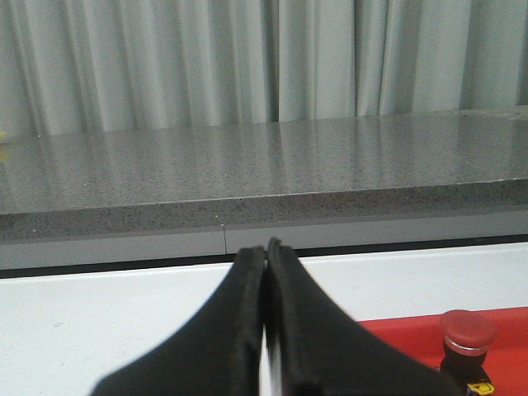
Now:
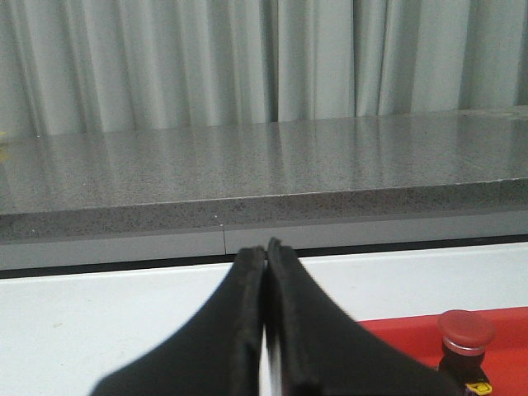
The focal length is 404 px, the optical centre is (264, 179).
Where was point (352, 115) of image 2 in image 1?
[353, 115]
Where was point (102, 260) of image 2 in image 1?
[103, 259]
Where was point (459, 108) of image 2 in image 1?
[460, 108]
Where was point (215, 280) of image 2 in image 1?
[215, 280]
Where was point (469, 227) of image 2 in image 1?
[470, 227]
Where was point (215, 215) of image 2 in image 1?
[216, 215]
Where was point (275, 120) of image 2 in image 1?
[275, 120]
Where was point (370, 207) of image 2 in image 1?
[370, 207]
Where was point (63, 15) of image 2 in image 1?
[64, 14]
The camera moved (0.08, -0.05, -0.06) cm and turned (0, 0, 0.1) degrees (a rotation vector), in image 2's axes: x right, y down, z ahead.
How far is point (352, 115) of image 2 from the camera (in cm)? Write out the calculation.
Match in image 1: (353, 115)
Lens distortion: small
Corrected for the turn = (353, 115) rotated by (0, 0, -0.1) degrees = (353, 115)
Shift in x = 353 - 352 = 1 px, too small to triangulate
Estimated depth ≈ 104.0 cm
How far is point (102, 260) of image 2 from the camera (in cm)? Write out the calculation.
Match in image 1: (103, 259)
Lens distortion: small
Corrected for the turn = (103, 259) rotated by (0, 0, -0.1) degrees = (103, 259)
Shift in x = 103 - 102 = 1 px, too small to triangulate
Estimated depth ≈ 57.8 cm
